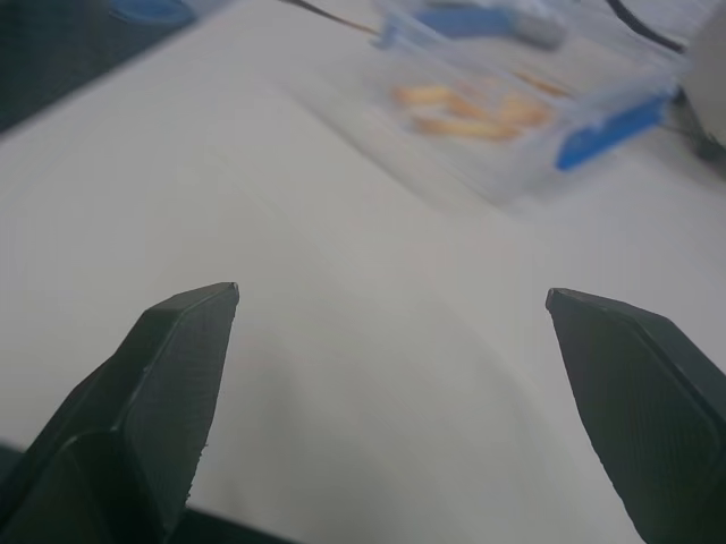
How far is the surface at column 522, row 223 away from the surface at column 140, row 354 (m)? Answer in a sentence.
The distance from the surface at column 522, row 223 to the surface at column 140, row 354 is 0.216 meters.
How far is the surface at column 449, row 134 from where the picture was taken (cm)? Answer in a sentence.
From the viewpoint of this photo, the surface at column 449, row 134 is 28.2 centimeters away.
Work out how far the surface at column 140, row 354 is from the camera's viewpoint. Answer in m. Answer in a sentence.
Measured from the camera, the surface at column 140, row 354 is 0.064 meters away.
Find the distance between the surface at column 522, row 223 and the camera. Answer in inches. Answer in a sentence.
In this image, the depth of the surface at column 522, row 223 is roughly 9.5 inches.
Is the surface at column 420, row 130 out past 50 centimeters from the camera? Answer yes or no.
no
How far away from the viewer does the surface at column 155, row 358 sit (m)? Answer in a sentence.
The depth of the surface at column 155, row 358 is 0.064 meters.
